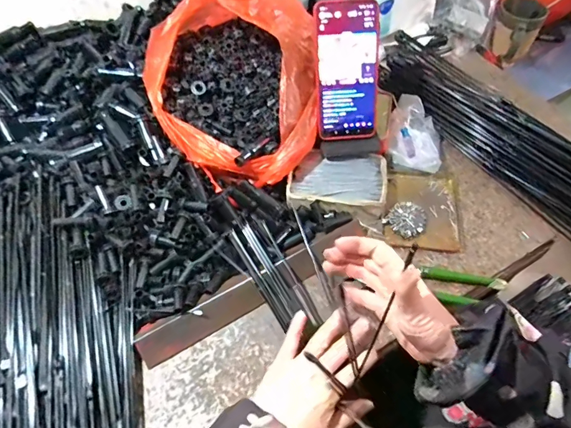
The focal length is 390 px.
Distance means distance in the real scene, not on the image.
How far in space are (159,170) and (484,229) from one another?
0.427 metres

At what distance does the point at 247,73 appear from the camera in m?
0.539

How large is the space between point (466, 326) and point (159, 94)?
1.382 ft

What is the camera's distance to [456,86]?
0.606 m

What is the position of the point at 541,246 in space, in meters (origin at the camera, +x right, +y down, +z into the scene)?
(0.336, 0.043, 0.499)

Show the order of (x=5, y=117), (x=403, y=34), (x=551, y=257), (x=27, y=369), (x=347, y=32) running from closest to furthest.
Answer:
(x=27, y=369) → (x=347, y=32) → (x=5, y=117) → (x=403, y=34) → (x=551, y=257)

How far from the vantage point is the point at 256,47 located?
0.557 meters

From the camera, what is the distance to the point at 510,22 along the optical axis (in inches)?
28.26

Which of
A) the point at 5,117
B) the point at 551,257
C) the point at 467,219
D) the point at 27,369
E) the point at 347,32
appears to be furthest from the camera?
the point at 551,257

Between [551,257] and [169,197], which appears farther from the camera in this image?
[551,257]

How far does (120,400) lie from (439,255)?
1.281 ft

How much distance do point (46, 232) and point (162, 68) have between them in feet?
0.780

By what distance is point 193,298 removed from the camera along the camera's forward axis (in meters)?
0.445

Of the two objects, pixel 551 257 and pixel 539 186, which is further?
pixel 551 257

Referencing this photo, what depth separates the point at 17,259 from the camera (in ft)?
1.459

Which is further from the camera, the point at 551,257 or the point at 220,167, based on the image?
the point at 551,257

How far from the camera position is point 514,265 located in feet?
1.592

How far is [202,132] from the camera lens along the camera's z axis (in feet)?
1.606

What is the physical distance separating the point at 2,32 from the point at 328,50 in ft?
1.643

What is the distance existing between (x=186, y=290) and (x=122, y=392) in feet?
0.380

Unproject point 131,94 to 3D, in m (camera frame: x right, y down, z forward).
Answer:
(-0.208, -0.163, 0.547)

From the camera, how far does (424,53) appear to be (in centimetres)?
66.7

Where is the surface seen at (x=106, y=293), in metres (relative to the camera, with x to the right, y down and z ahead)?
(-0.195, 0.087, 0.444)
